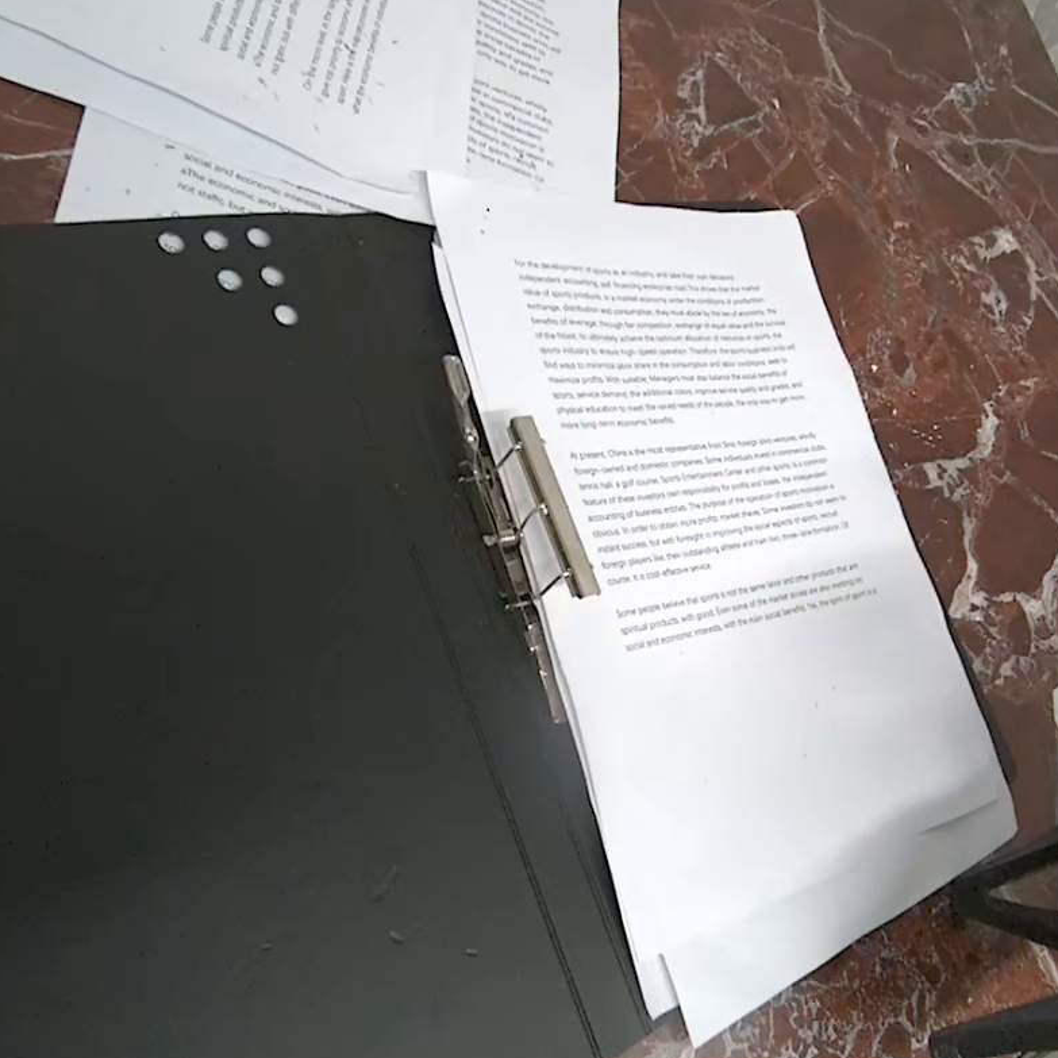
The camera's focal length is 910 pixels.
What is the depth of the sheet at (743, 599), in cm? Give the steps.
True size ≈ 32.1 cm
Edges: (632, 208), (842, 948)
Apparent size = √((842 − 632)² + (948 − 208)²) = 769 px
Depth = focal length × true size ÷ apparent size = 910 × 32.1 ÷ 769 = 38.0 cm
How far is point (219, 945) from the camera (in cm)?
25.9
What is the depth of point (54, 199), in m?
0.30
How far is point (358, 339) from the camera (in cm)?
33.9
